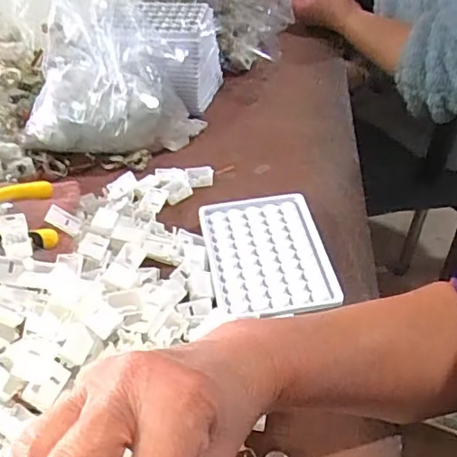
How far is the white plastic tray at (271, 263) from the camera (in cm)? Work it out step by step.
Edges: (209, 271), (326, 250)
Actual span: about 9.9 cm
Span in the image = sqrt((326 - 209)^2 + (271 - 250)^2) = 119 px
Focal length: about 560 px
Distance from the camera = focal length * actual span / span in the image = 560 * 9.9 / 119 = 46.6 cm
